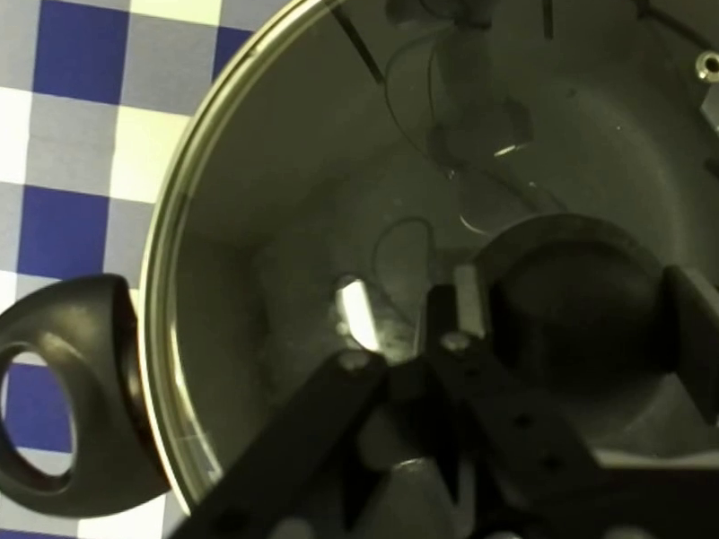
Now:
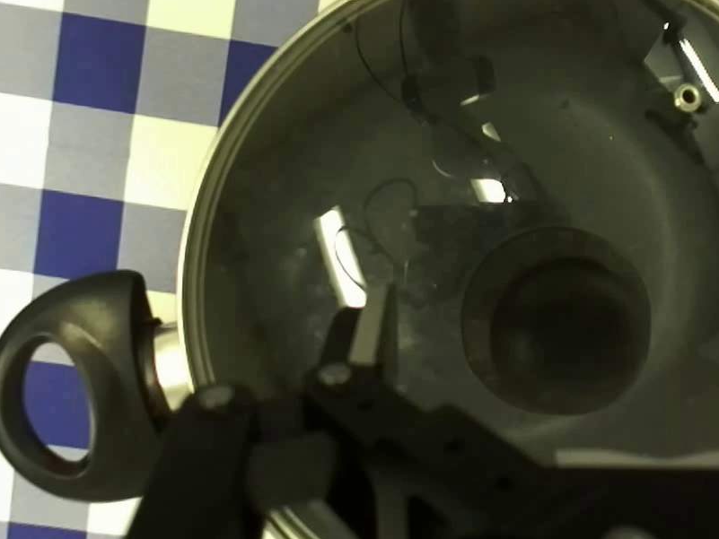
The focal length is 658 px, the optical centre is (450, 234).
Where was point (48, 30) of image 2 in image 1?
[26, 17]
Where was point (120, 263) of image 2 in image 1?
[107, 262]
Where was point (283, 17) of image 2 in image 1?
[273, 1]
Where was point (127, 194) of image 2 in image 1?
[113, 189]
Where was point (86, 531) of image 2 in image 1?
[77, 537]
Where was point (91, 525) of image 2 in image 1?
[81, 533]
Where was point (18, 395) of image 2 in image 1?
out of view
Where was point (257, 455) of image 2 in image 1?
on the gripper
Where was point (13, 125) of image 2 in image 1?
out of view
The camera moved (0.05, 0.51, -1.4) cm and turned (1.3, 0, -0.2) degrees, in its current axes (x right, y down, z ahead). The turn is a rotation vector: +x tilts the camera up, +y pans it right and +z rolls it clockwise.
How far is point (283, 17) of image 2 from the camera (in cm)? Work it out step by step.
In image 1: (273, 1)
Lens distortion: small
With the camera's turn undone = (273, 1) rotated by (-1.3, 0, 0.2) degrees = (275, 17)
Disparity in x = 275 - 283 = -8 px, too small to triangulate
Depth ~ 32.4 cm
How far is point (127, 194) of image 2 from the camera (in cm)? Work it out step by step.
In image 1: (113, 189)
Lens distortion: small
With the camera's turn undone = (113, 189) rotated by (-1.3, 0, 0.2) degrees = (114, 203)
Disparity in x = 114 - 127 = -13 px
Pixels from centre = 114 - 450 = -336 px
Depth = (focal length * move right - pixels from centre * move ahead) / disparity = (658 * 0.05 - (-336) * (-1.4)) / (-13) = (32.9 - 470.4) / (-13) = -437.5 / (-13) = 33.7 cm
